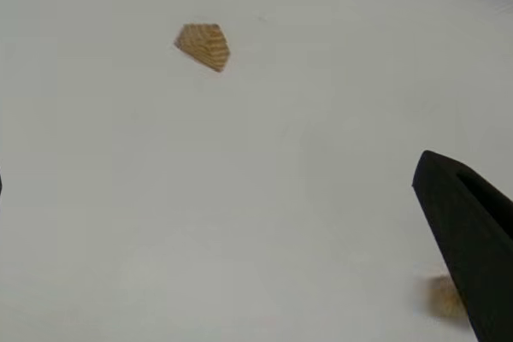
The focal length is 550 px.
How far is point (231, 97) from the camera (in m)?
0.484
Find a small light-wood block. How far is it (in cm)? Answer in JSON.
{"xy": [203, 42], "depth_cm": 47.0}
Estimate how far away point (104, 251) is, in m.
0.416
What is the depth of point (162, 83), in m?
0.467
